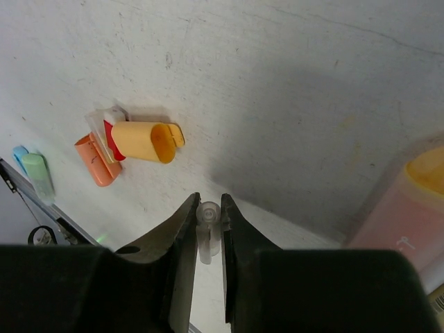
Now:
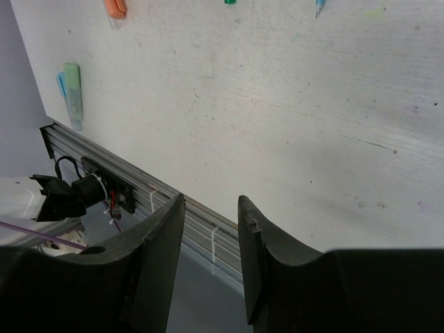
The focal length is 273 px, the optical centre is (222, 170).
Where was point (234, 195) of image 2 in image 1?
out of view
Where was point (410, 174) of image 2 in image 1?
out of view
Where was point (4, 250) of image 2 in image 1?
on the gripper
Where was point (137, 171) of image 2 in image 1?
hidden
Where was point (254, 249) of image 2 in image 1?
on the gripper
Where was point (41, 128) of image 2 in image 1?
out of view
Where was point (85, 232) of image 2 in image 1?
hidden
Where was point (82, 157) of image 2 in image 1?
[58, 220]
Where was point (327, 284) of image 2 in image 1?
on the gripper
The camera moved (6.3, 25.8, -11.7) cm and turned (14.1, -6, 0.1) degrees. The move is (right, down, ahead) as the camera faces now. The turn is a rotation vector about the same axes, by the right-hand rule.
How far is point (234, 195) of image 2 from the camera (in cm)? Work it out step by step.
In image 1: out of view, so can't triangulate
Depth ≈ 34.1 cm
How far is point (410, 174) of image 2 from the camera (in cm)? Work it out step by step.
In image 1: out of view, so can't triangulate
Depth ≈ 20.2 cm
